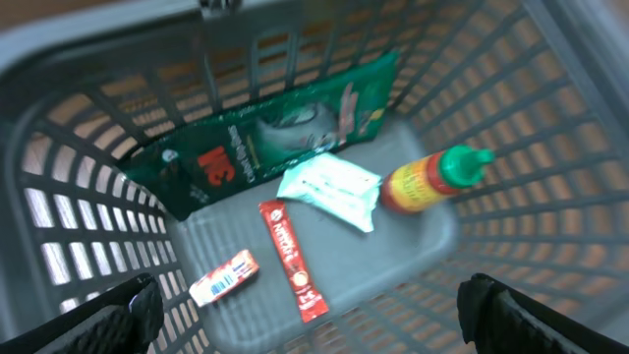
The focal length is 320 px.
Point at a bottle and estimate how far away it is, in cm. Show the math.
Pixel: (430, 178)
Opposite edges: (427, 156), (447, 197)
Size in pixels = sqrt((447 - 427)^2 + (197 - 156)^2) = 46 px
Actual size ≈ 4.6 cm
Distance = focal length * actual size / size in pixels = 320 * 4.6 / 46 = 32.0 cm
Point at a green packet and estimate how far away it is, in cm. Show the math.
Pixel: (232, 150)
Opposite edges: (147, 188), (391, 84)
Size in pixels = sqrt((391 - 147)^2 + (188 - 84)^2) = 265 px
Actual size ≈ 28.1 cm
Distance = focal length * actual size / size in pixels = 320 * 28.1 / 265 = 33.9 cm
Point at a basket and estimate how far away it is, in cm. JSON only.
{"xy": [121, 70], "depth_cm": 19.7}
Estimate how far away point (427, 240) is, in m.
0.430
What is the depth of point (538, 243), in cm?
31.6
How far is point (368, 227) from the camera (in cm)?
39.7
